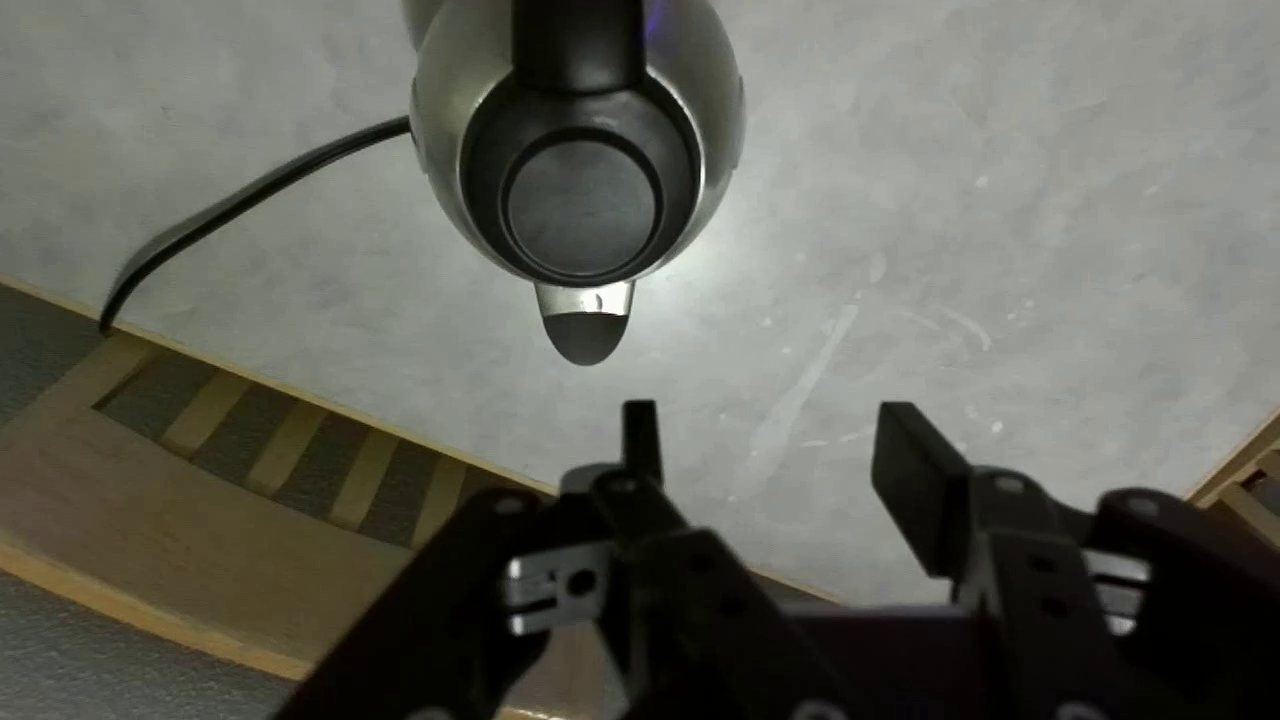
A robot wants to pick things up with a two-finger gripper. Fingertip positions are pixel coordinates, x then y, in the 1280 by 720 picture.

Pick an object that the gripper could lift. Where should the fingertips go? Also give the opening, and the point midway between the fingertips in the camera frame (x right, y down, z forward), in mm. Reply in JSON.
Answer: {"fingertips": [[175, 217], [212, 252]], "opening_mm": 29, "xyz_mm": [-292, -84, 479]}

